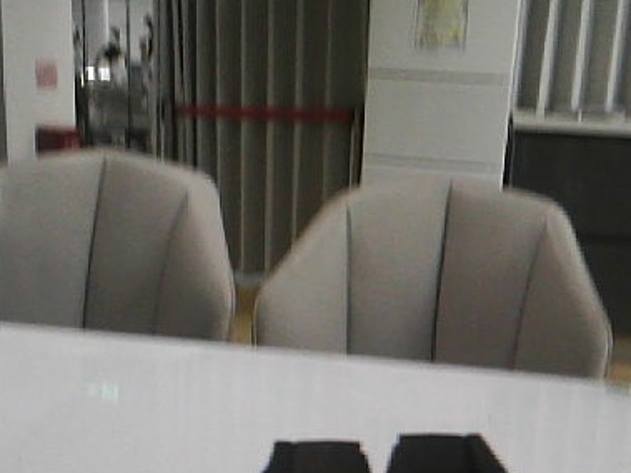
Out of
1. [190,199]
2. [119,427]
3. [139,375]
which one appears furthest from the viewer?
[190,199]

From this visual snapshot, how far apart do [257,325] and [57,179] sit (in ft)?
1.34

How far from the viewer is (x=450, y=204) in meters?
1.22

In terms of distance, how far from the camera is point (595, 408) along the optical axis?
777 millimetres

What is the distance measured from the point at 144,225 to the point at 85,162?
15.7cm

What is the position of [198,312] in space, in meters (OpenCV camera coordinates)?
(-0.161, 0.105, 1.142)

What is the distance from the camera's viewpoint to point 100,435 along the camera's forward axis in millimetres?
688

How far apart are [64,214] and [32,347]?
1.329ft

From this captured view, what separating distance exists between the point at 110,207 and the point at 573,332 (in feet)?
2.31

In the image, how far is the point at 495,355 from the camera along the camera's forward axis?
1124 millimetres

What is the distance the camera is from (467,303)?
115.5 cm

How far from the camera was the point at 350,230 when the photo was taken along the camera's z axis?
1.19m

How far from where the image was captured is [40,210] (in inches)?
49.82

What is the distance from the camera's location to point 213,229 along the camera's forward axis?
3.908 ft

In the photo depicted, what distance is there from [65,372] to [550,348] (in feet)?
1.96

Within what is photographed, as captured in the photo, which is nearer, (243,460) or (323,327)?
(243,460)

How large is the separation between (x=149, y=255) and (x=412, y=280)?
38.9 centimetres

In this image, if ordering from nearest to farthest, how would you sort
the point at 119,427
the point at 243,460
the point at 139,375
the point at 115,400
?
the point at 243,460 < the point at 119,427 < the point at 115,400 < the point at 139,375

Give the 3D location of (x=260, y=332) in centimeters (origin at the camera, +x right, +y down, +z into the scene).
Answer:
(-7.5, 13.1, 112.0)

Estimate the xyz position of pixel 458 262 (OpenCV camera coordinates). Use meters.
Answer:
(0.207, 0.037, 1.172)

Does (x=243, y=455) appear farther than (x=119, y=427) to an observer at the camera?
No

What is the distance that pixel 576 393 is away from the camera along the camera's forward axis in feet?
2.66

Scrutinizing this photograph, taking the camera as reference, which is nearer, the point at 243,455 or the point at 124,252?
the point at 243,455
